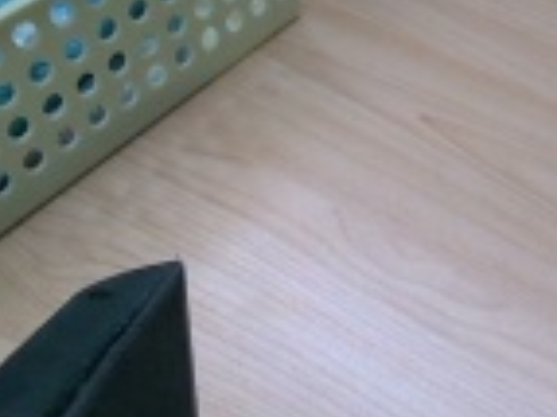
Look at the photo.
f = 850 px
Depth reading at point (325,360) in centimetres? Reply in plain English.
Answer: I'd estimate 27.9 centimetres.
If I'm looking through this camera, how far away is point (305,321) in centimetres? Reply in plain English.
Answer: Maybe 29.1 centimetres.
What's the camera's distance to point (442,29) in centimetres? Reply in plain English.
Answer: 39.3 centimetres.
Which of point (325,395) and point (348,134) is the camera farther from? Reply in plain English.
Answer: It's point (348,134).
What distance is point (422,68) from the camera at in centimetres? Reply in plain English.
Answer: 37.4 centimetres from the camera.
